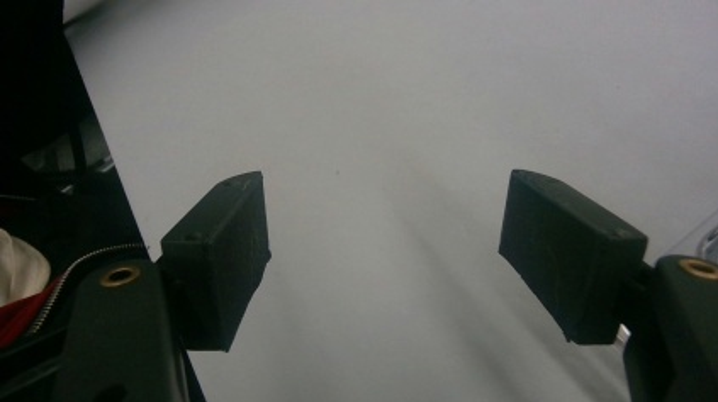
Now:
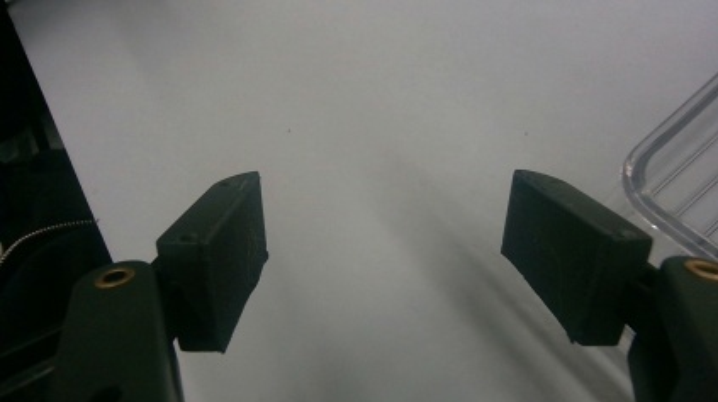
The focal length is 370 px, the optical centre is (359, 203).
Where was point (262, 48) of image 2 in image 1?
[315, 89]
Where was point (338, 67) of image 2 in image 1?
[390, 112]
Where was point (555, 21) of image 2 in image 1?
[603, 81]
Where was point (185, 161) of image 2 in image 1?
hidden
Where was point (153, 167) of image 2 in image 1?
hidden
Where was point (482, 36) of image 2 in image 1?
[532, 91]
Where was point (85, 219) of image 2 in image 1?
[135, 243]
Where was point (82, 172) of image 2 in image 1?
[136, 198]
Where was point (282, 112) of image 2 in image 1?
[335, 153]
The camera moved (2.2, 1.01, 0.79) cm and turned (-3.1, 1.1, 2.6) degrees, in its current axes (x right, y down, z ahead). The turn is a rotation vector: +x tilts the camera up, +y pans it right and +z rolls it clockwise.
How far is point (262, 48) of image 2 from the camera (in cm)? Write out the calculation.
In image 1: (315, 89)
Lens distortion: small
With the camera's turn undone = (315, 89) rotated by (3.1, -1.1, -2.6) degrees = (301, 69)
Disparity in x = 301 − 262 = 39 px
Pixels from centre = 301 − 359 = -58 px
Depth = (focal length × move right − pixels from centre × move ahead) / disparity = (370 × 2.2 − (-58) × 0.79) / 39 = (814 − (-45.82)) / 39 = 859.82 / 39 = 22.0 cm
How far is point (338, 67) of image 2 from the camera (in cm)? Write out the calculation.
In image 1: (390, 112)
Lens distortion: small
With the camera's turn undone = (390, 112) rotated by (3.1, -1.1, -2.6) degrees = (379, 89)
Disparity in x = 379 − 338 = 41 px
Pixels from centre = 379 − 359 = 20 px
Depth = (focal length × move right − pixels from centre × move ahead) / disparity = (370 × 2.2 − 20 × 0.79) / 41 = (814 − 15.8) / 41 = 798.2 / 41 = 19.5 cm
